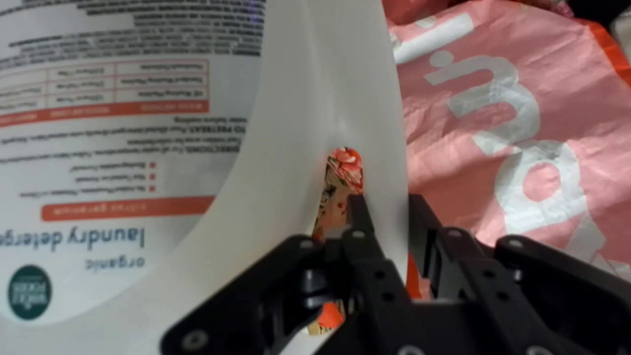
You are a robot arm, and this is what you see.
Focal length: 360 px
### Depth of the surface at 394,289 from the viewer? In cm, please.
Roughly 9.2 cm.

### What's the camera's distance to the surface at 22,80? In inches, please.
Looks like 4.8 in.

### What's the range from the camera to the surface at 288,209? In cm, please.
Around 13.5 cm.

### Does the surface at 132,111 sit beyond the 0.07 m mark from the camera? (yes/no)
Yes.

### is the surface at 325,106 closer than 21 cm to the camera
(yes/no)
Yes.

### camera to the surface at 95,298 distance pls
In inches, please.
It's roughly 4.6 in from the lens.

